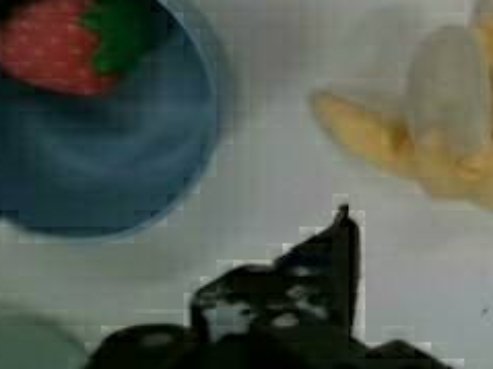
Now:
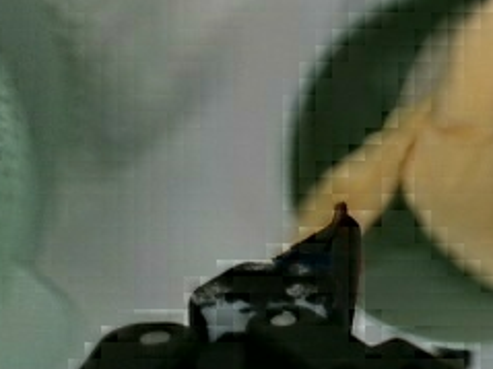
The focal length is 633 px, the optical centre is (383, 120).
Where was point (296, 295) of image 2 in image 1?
on the gripper
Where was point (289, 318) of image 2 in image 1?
on the gripper
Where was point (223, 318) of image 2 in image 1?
on the gripper
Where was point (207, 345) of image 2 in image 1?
on the gripper
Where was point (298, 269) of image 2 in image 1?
on the gripper
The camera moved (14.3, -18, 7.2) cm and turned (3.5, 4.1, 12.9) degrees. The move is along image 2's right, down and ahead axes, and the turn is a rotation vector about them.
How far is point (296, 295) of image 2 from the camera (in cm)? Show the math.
Same point in image 1: it moves with the camera, so can't triangulate
Estimated depth: about 11.0 cm
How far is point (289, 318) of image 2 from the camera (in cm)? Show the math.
Same point in image 1: it moves with the camera, so can't triangulate
Estimated depth: about 10.0 cm
